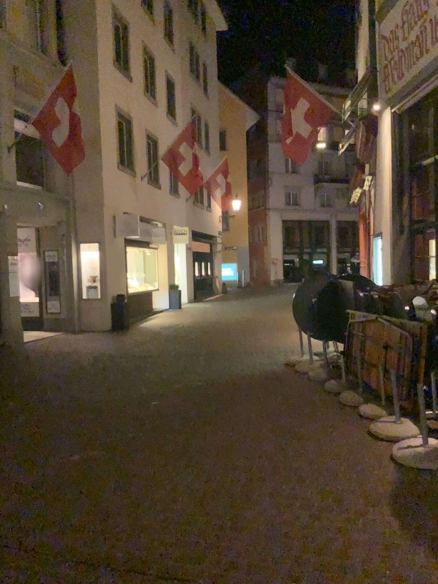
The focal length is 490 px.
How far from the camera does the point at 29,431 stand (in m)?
4.93

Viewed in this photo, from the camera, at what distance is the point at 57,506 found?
3.32 m

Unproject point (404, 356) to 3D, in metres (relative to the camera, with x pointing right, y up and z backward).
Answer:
(1.68, -0.64, -4.41)

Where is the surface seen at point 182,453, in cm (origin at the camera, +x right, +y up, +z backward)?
(-29, -139, -401)

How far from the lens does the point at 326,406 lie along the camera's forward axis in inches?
193

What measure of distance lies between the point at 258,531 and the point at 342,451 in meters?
1.23

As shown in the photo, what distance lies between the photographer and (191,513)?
3.04 m

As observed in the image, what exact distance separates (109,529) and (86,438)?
1727mm

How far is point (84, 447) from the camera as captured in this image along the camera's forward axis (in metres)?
4.37

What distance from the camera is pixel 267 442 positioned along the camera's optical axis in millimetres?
4086

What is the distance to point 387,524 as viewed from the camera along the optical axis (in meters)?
2.70

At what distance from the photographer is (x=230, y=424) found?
15.2 ft

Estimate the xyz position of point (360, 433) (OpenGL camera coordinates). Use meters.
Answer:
(1.20, -1.24, -4.09)

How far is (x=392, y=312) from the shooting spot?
15.5ft

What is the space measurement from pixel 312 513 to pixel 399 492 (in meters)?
0.59
